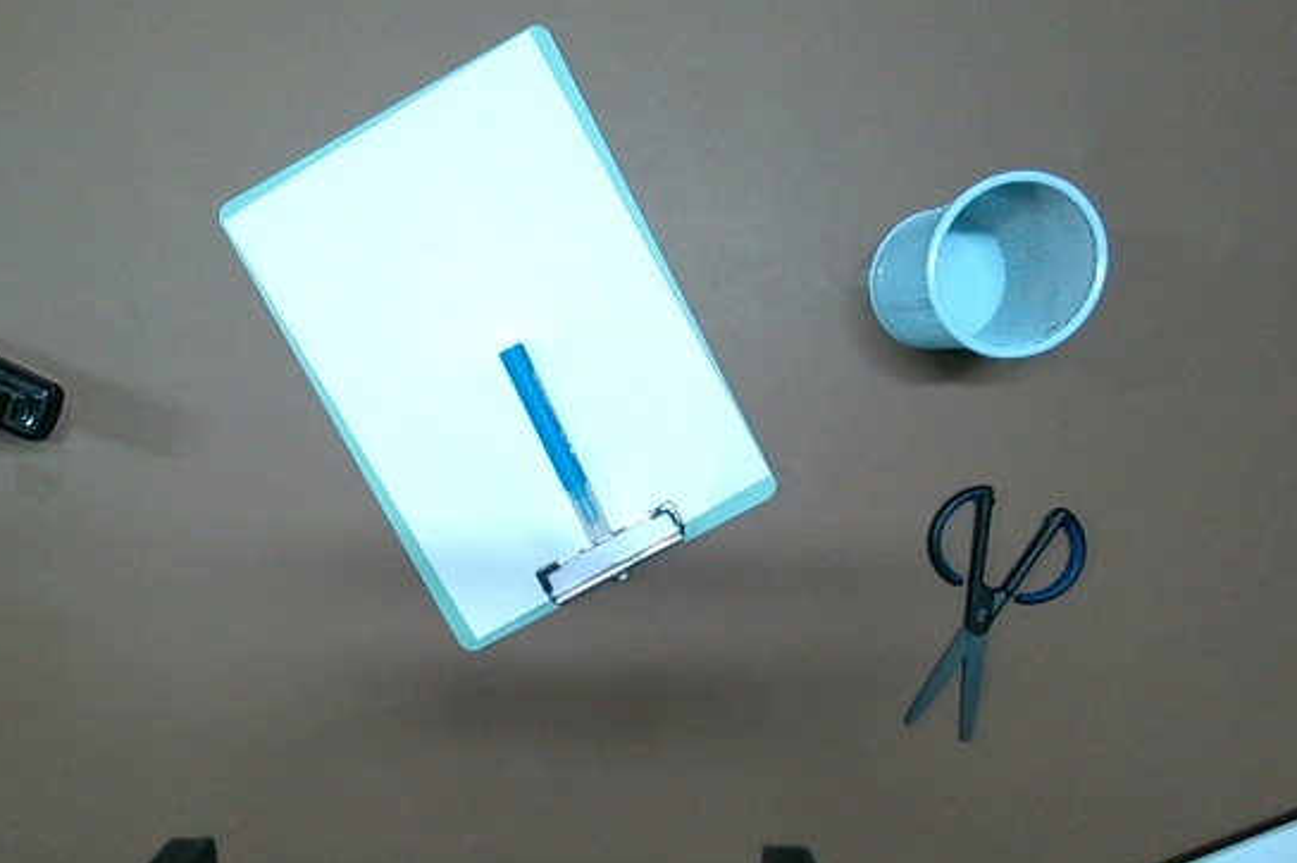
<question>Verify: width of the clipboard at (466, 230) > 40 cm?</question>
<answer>no</answer>
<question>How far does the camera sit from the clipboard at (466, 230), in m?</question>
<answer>0.545 m</answer>
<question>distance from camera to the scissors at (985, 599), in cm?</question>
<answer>57.3 cm</answer>
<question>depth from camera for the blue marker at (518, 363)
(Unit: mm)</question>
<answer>546 mm</answer>
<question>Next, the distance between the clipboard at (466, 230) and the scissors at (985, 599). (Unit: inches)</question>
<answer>15.4 in</answer>
